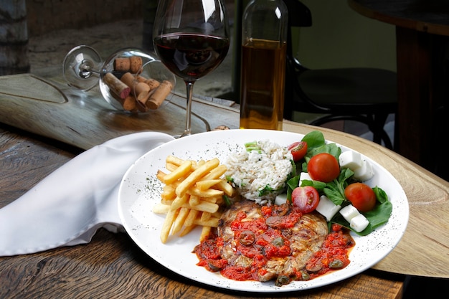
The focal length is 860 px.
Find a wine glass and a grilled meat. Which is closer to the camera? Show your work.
Wine glass: at (112, 72), depth ≈ 114.9 cm
Grilled meat: at (270, 239), depth ≈ 79.2 cm
Compare the depths: 79.2 < 114.9
Closer to the camera: grilled meat
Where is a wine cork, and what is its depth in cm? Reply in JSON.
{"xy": [159, 95], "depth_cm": 114.6}
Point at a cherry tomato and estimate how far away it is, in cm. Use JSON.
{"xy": [323, 168], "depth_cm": 86.3}
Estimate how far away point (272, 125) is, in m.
1.050
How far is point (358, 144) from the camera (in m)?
1.067
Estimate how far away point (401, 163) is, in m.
1.018
